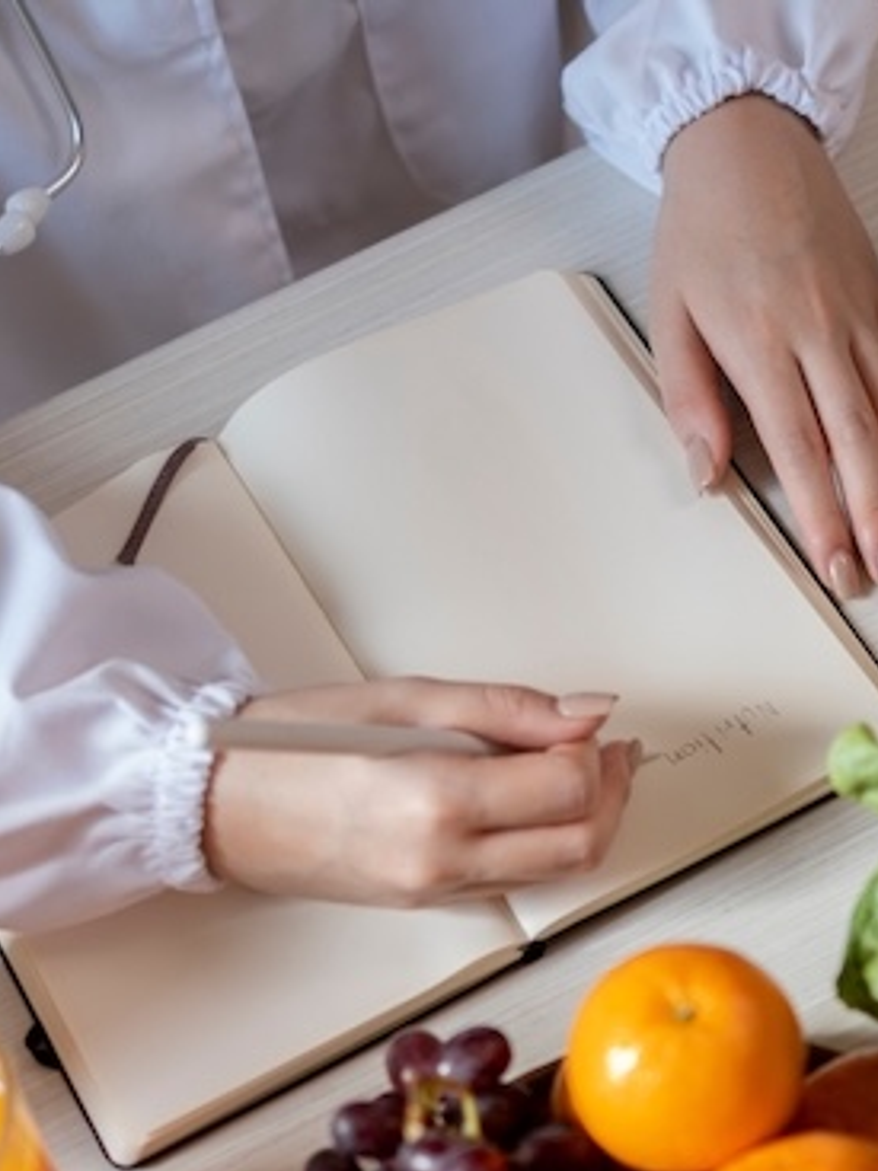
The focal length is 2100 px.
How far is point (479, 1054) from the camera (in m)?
0.66
